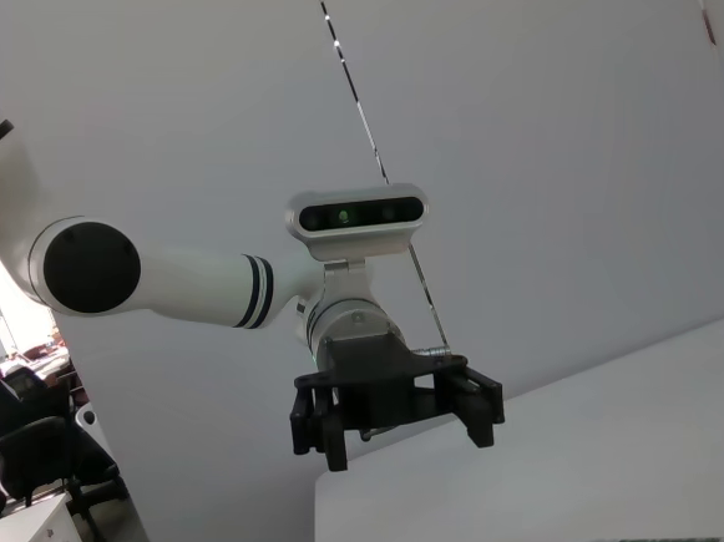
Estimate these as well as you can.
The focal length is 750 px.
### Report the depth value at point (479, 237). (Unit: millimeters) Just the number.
885

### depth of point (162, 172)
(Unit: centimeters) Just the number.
84.9

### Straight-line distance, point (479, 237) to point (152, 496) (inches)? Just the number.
19.1

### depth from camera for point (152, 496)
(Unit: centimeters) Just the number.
87.9

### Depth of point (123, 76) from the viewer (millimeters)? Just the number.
833

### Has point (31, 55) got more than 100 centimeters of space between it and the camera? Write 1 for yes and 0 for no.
0

